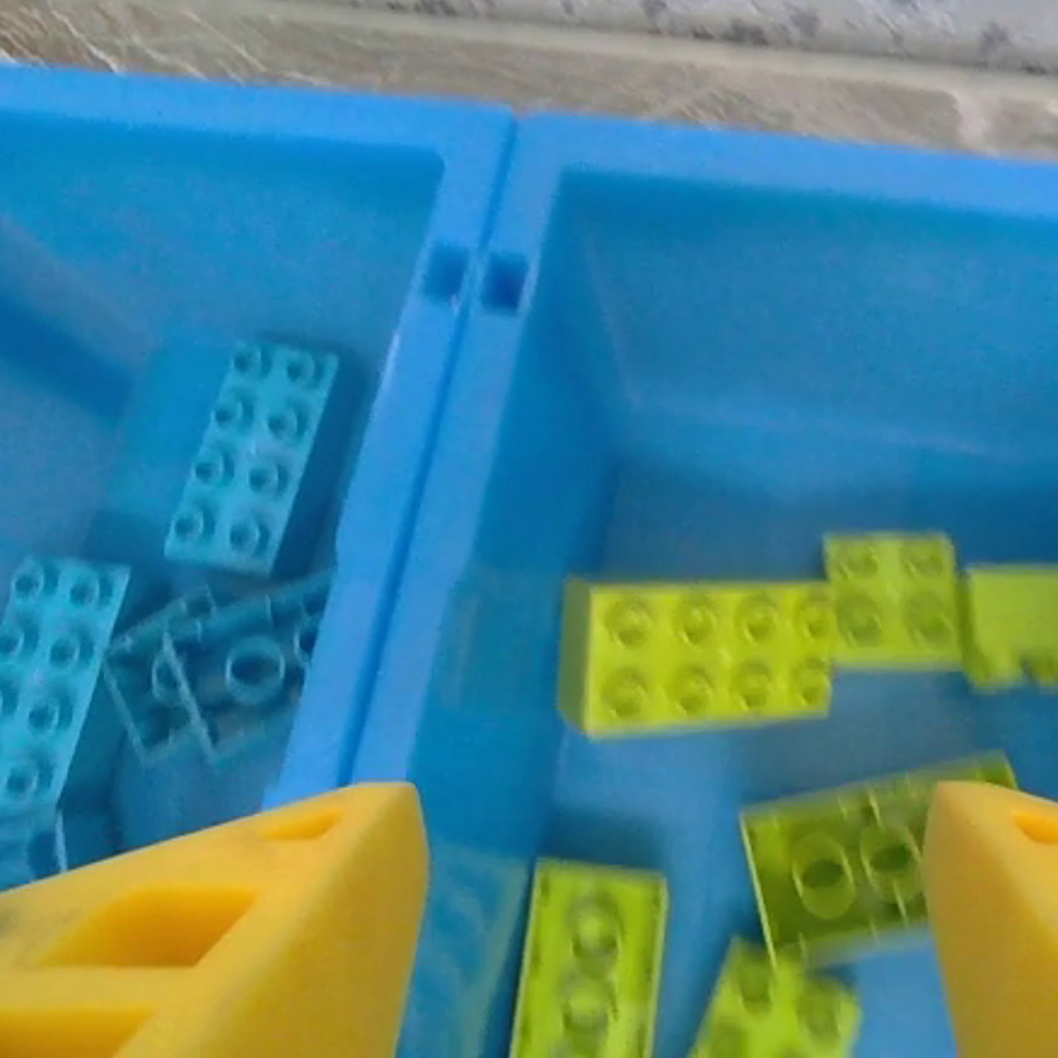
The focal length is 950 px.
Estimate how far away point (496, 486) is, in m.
0.162
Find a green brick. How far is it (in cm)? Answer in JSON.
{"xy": [832, 853], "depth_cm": 21.5}
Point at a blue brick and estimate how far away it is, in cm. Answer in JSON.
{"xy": [264, 472], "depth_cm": 25.6}
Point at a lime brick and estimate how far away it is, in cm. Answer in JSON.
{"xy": [660, 658], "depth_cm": 21.2}
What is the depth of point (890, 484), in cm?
26.2
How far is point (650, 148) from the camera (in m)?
0.173
